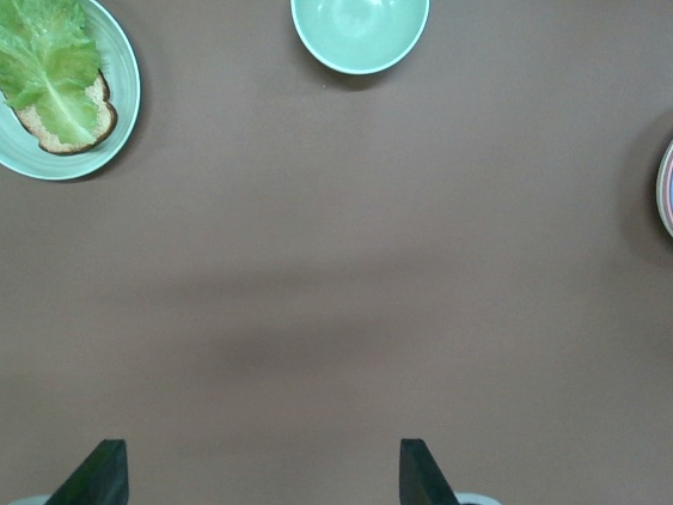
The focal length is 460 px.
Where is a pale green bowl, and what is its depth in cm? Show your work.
Position in the image: (358, 26)
Edges: (297, 28), (423, 28)
Span in pixels = 423 − 297 = 126 px
Physical span ≈ 12.6 cm
Distance = focal length × physical span ÷ span in pixels = 460 × 12.6 ÷ 126 = 46.0 cm
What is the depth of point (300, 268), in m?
0.55
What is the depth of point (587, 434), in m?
0.60
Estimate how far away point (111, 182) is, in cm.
53.0
